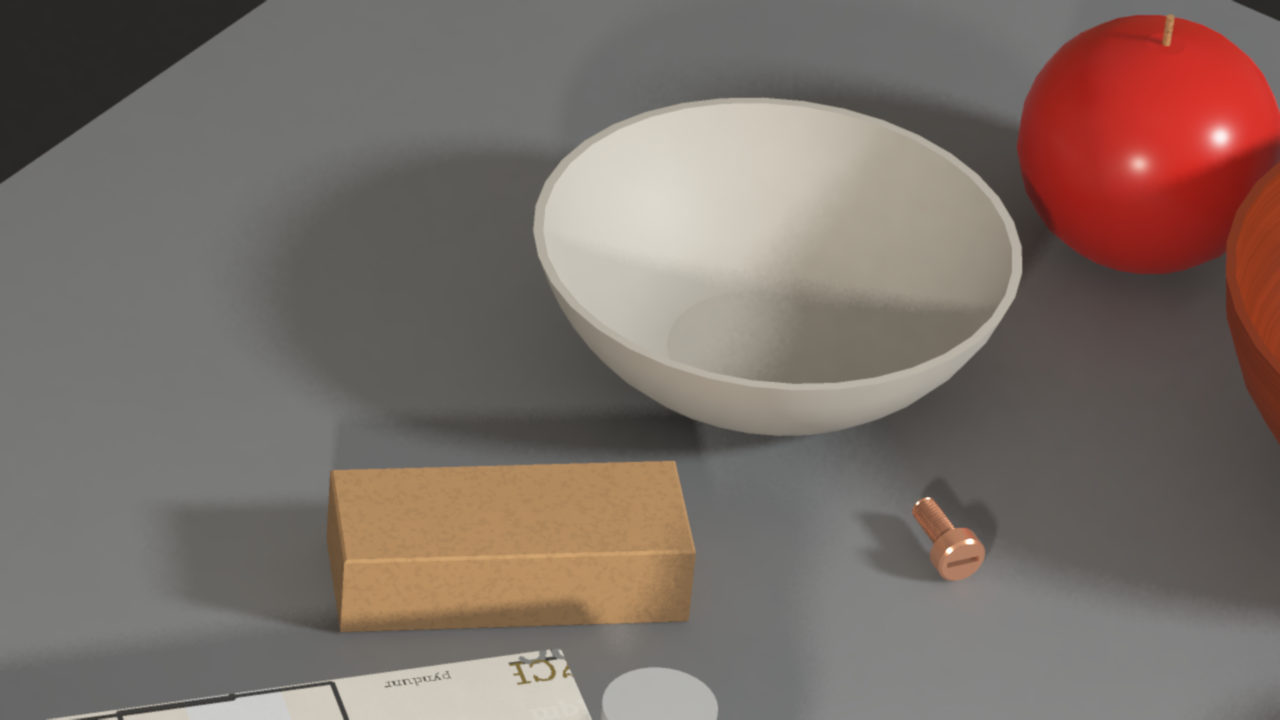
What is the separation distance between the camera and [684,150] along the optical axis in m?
1.80

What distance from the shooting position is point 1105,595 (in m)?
1.70

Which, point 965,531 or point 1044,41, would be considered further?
point 1044,41

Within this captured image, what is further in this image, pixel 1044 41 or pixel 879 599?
pixel 1044 41

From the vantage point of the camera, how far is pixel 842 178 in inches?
71.24

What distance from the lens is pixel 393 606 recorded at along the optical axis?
5.441 ft

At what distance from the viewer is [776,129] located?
5.938ft

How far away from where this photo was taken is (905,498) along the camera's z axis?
5.680 feet

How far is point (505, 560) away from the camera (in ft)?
5.42

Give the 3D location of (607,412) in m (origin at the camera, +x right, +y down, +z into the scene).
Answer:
(-0.010, 0.016, 1.753)

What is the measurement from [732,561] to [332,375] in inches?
5.65

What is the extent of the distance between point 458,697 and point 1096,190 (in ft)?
1.03

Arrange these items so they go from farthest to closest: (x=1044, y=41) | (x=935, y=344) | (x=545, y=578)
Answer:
1. (x=1044, y=41)
2. (x=935, y=344)
3. (x=545, y=578)

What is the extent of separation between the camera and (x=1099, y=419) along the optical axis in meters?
1.77

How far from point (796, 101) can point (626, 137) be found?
57 mm

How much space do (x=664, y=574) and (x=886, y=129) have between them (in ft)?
0.67

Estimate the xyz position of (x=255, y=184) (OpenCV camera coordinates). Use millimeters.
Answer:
(-122, -55, 1832)

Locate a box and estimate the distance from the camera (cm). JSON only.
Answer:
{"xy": [509, 546], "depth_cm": 165.6}
